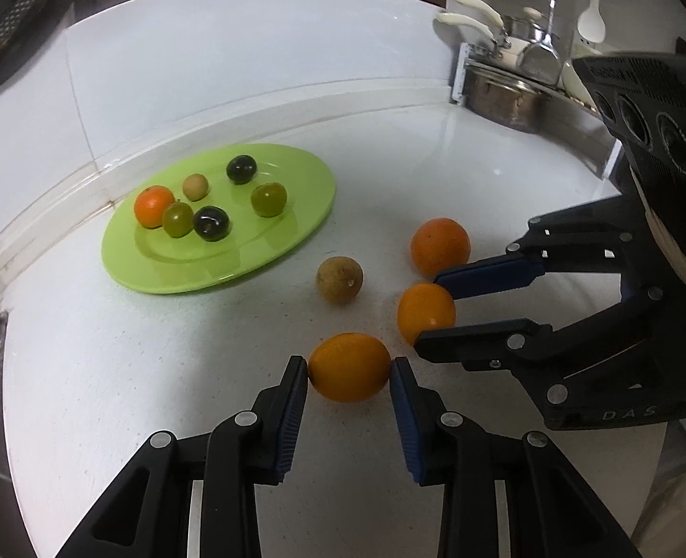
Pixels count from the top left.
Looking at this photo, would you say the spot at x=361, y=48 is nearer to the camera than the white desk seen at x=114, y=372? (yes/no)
No

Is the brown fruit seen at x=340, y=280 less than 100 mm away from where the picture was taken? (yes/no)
No

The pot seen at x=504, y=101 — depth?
It's 47 cm away.

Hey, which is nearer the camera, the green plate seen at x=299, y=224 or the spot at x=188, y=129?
It's the green plate seen at x=299, y=224.

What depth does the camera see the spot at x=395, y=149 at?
Looks like 35 cm.

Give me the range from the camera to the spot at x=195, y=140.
It's roughly 31 cm from the lens.

